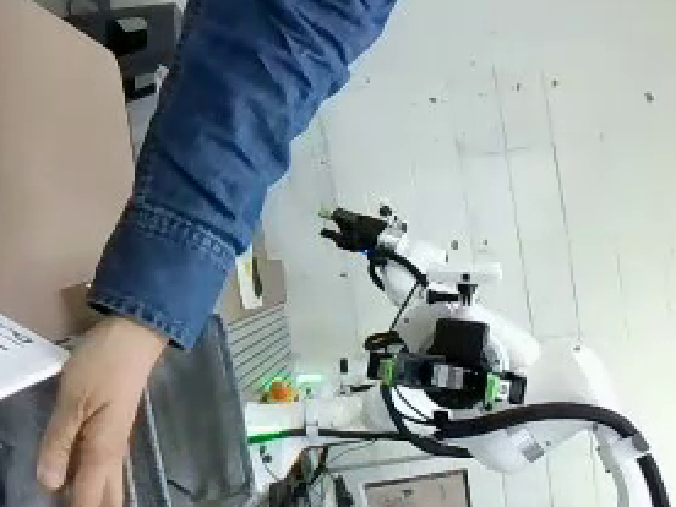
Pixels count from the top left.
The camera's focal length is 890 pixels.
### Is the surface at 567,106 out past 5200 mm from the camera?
Nope.

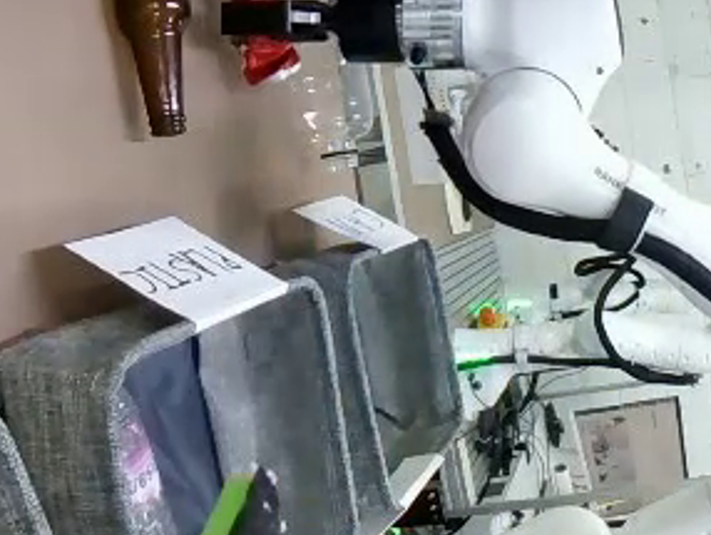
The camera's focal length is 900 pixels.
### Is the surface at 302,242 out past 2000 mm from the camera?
Nope.

